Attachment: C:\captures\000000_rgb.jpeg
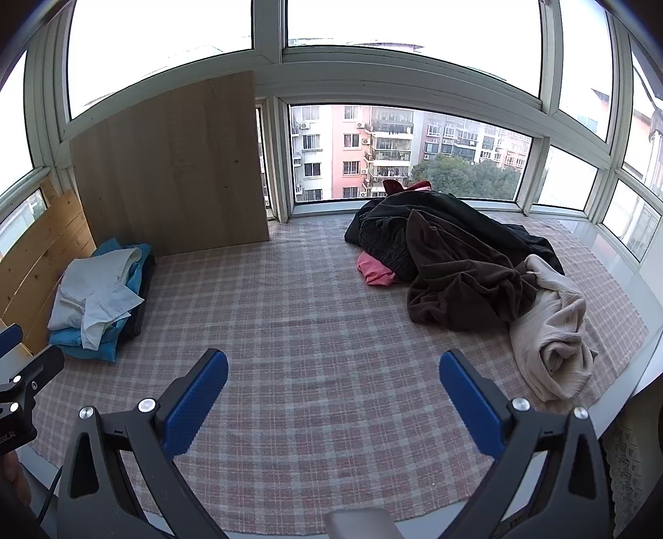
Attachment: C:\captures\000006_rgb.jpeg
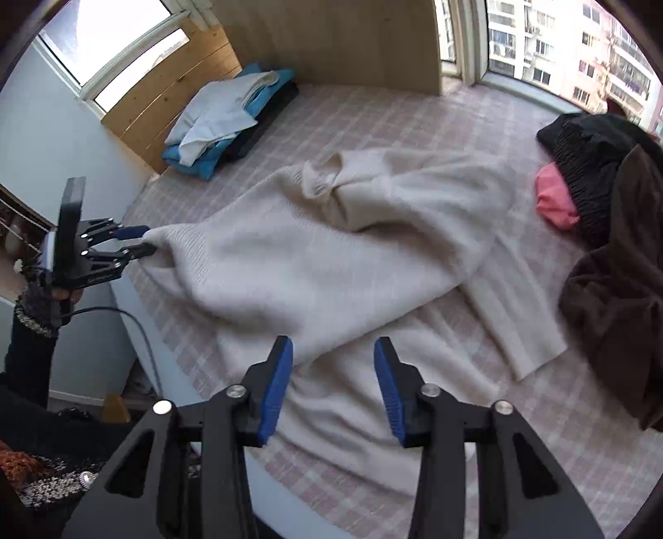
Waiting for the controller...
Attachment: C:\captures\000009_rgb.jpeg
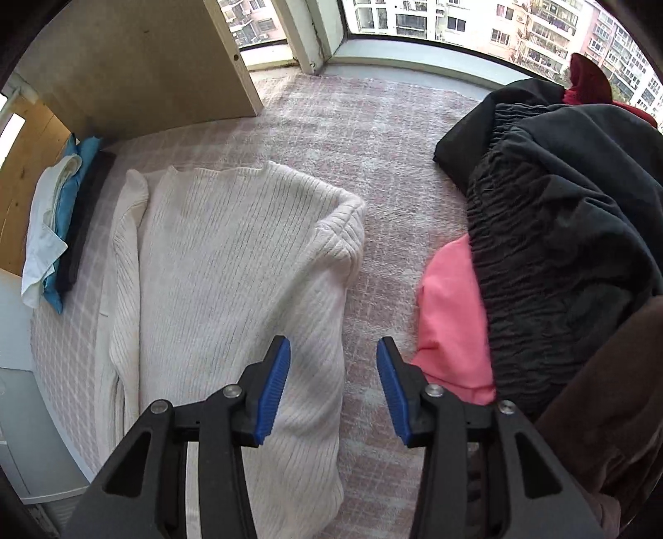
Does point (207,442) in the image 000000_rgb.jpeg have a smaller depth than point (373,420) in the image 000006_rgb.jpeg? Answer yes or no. no
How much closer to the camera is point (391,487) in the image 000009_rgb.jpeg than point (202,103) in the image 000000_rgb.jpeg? 274 millimeters
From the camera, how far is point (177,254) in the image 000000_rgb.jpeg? 572 millimeters
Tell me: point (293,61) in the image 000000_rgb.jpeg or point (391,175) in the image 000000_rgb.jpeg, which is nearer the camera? point (293,61) in the image 000000_rgb.jpeg
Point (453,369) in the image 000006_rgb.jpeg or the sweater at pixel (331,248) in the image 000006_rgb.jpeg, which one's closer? point (453,369) in the image 000006_rgb.jpeg
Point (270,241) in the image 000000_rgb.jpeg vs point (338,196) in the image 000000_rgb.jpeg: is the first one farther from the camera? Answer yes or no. no
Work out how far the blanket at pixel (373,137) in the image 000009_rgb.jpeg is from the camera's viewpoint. 161 millimeters
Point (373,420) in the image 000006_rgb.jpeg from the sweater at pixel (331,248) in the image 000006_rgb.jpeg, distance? 171 millimeters
